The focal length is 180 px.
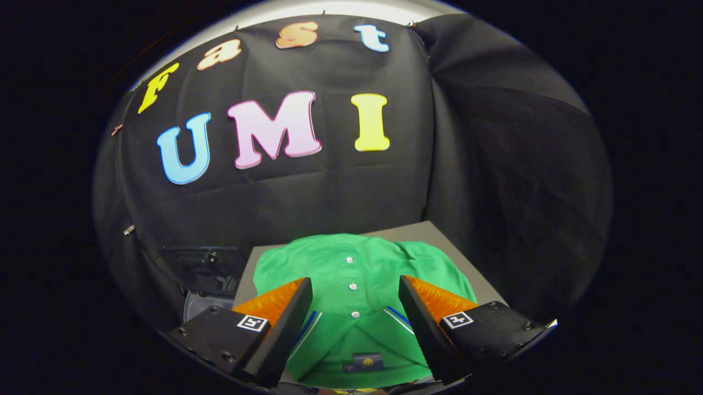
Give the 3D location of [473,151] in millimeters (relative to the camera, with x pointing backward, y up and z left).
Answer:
(-616, 261, -496)

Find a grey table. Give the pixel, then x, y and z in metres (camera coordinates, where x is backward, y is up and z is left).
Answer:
[423, 231], at (-0.323, -0.059, -0.126)

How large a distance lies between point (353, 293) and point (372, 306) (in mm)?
29

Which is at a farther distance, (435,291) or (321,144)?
(321,144)

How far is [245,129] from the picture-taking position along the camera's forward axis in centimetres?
55.2

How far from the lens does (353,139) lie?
71.7 cm

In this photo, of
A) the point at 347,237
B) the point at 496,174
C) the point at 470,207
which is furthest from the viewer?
the point at 470,207

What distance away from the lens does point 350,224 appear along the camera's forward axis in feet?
2.826

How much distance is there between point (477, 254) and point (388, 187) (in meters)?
0.584

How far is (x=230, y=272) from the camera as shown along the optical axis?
33.4cm

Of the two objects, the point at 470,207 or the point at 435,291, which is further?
the point at 470,207

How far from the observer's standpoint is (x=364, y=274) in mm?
216

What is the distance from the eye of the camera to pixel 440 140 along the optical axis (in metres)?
0.745

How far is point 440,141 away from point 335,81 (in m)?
0.574

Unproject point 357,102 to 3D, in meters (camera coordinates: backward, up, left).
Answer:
(-0.655, 0.500, -0.004)

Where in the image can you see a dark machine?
(206,274)

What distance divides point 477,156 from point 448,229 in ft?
1.493

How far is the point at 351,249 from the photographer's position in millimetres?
265

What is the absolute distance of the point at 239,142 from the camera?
56.3 centimetres

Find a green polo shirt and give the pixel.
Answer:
(351,263)
